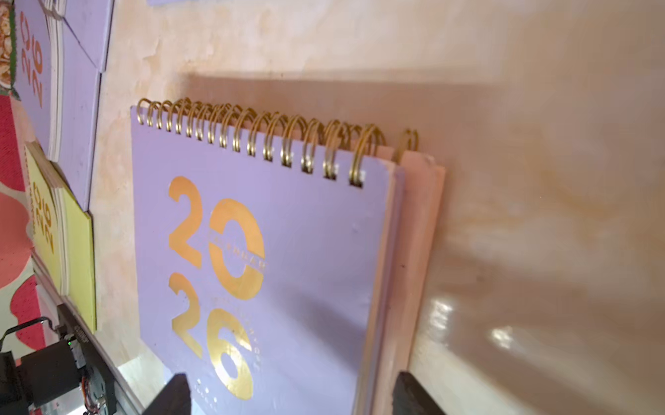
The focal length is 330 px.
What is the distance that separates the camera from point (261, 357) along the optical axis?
0.413 feet

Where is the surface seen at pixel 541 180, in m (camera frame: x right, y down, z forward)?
(0.051, -0.006, 0.092)

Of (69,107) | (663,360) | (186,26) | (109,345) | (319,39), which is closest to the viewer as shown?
(663,360)

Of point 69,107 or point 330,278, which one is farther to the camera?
point 69,107

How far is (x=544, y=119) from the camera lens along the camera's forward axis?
0.292 feet

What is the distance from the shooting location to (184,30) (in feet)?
0.54

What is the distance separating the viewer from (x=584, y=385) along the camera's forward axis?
0.10 m

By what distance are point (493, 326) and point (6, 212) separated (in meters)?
0.79

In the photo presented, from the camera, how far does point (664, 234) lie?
81 millimetres

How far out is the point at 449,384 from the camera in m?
0.12

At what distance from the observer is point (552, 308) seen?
0.313 feet

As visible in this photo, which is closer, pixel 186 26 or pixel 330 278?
pixel 330 278

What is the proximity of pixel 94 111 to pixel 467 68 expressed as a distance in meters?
0.28

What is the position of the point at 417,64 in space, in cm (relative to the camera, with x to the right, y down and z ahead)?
(2.4, -4.0, 10.3)

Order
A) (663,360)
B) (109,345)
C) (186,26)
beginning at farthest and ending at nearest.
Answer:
1. (109,345)
2. (186,26)
3. (663,360)

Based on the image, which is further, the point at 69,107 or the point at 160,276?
the point at 69,107

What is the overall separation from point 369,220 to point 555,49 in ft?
0.18

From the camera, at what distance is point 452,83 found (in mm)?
99

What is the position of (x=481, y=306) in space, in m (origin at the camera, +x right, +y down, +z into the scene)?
(0.043, 0.027, 0.105)

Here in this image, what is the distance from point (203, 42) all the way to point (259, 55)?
0.139 ft

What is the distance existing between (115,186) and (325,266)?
0.797ft

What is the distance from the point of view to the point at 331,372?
106 mm

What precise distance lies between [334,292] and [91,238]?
33.1cm
